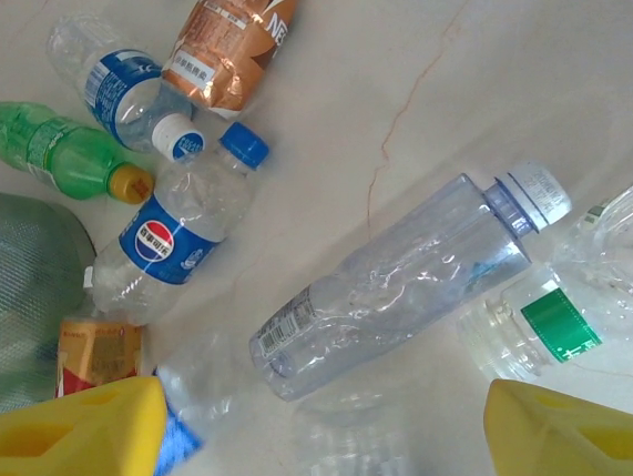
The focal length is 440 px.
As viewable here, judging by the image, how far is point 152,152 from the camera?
1.073 feet

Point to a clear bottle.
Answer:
[399, 283]

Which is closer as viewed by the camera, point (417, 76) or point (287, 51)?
point (417, 76)

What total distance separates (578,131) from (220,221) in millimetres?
215

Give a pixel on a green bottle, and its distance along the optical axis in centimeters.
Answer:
(61, 150), 34.1 centimeters

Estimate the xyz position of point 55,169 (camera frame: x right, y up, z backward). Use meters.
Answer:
(-0.205, 0.054, -0.342)

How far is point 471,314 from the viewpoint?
0.203 m

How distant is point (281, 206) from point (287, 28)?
0.414 ft

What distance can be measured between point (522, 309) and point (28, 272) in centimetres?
34.8

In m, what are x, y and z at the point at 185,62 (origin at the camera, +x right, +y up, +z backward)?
(-0.080, 0.107, -0.266)

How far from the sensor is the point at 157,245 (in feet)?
0.919

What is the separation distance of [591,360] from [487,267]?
0.076 meters

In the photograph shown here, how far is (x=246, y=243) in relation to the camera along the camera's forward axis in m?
0.314

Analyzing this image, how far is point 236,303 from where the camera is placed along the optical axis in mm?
316

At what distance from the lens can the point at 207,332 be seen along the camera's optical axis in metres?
0.327

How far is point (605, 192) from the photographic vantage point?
0.211 metres

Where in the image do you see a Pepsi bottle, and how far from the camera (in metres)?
(172,244), 0.280 metres

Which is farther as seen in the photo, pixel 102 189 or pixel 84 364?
pixel 102 189

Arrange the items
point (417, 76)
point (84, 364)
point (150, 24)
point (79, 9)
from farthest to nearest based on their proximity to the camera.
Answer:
point (79, 9), point (150, 24), point (84, 364), point (417, 76)

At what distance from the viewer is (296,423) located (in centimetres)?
28.7
